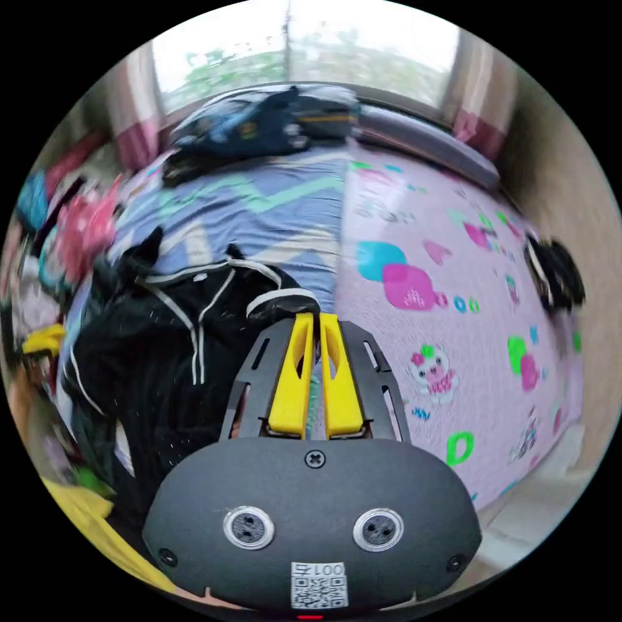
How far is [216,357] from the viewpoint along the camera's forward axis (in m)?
0.25

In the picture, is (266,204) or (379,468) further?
(266,204)

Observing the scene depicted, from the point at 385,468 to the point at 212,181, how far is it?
708 millimetres

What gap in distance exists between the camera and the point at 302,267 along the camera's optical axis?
1.040 feet

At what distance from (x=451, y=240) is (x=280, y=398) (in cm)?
61.1

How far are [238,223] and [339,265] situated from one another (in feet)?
0.80

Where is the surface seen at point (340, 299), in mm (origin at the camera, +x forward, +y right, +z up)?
(345, 60, 34)

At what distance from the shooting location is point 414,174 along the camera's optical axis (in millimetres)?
550

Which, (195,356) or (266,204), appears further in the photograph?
(266,204)

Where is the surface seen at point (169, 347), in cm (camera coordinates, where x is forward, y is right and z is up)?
(24.6, -23.0, -5.1)

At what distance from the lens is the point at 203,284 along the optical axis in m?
0.28

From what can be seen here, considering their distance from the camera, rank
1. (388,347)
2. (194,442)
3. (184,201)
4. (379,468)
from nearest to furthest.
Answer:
1. (379,468)
2. (194,442)
3. (388,347)
4. (184,201)

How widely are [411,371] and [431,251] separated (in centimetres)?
31.5

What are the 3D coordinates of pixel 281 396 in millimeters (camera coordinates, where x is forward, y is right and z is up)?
(68, -11, -31)

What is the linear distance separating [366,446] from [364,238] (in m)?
0.44

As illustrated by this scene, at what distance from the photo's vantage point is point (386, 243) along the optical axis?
0.40 metres

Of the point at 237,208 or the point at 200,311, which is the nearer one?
the point at 200,311

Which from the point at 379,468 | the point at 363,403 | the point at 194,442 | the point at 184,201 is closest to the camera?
the point at 379,468

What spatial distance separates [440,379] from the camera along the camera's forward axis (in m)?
0.28

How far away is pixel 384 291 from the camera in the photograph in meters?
0.35

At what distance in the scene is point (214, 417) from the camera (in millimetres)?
219

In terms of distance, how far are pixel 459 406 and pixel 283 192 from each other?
62.8cm

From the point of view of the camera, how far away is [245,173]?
44.7 cm
